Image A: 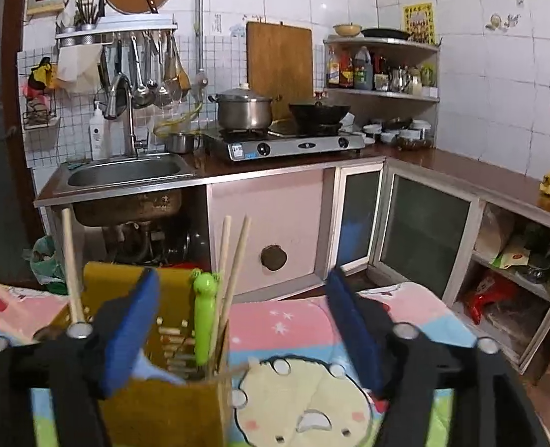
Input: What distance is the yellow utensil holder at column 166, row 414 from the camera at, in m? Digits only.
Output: 0.18
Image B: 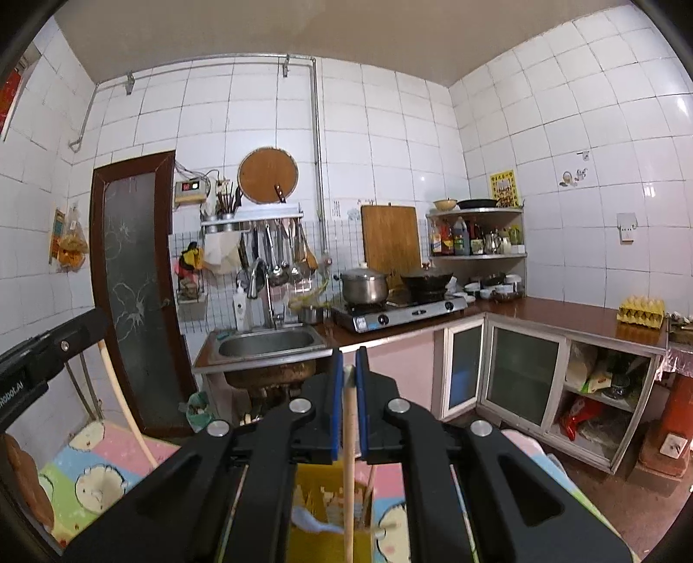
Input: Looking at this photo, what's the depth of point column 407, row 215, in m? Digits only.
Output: 1.82
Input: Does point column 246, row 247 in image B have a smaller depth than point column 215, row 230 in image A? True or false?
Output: False
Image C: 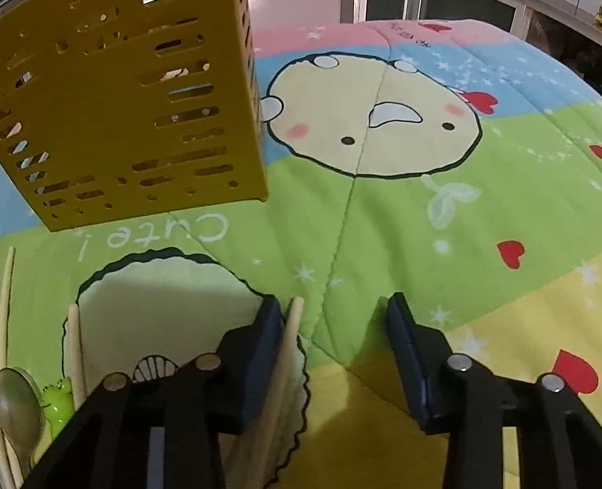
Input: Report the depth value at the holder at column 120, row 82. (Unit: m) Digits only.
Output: 0.10
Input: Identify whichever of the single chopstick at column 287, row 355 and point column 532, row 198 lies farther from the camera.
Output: point column 532, row 198
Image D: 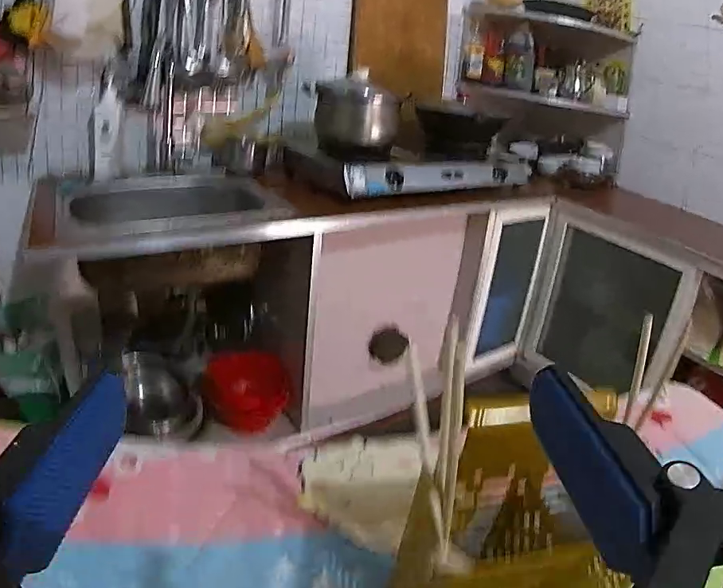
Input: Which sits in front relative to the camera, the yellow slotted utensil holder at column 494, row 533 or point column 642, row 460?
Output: point column 642, row 460
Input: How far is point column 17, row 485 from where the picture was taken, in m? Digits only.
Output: 0.06
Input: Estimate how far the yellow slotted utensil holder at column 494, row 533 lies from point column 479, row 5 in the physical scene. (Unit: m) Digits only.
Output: 1.94
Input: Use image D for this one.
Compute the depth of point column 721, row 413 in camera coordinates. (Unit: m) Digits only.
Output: 0.47
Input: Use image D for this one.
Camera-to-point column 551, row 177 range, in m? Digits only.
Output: 1.82
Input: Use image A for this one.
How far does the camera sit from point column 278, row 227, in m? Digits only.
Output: 1.35
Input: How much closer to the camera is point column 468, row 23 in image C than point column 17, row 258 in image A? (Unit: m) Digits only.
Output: 0.98
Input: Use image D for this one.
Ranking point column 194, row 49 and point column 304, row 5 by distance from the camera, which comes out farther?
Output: point column 304, row 5
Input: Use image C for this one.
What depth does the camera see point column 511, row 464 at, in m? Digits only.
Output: 0.08
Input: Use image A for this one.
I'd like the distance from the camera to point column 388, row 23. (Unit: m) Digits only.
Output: 1.73
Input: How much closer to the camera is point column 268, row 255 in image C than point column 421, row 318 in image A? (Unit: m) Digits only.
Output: 0.24
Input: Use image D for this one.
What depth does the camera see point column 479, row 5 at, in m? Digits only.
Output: 1.68
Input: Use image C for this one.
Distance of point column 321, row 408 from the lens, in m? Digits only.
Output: 0.11
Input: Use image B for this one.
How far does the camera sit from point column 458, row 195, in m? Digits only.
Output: 2.01
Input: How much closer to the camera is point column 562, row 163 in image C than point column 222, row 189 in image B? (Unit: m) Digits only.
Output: 1.19
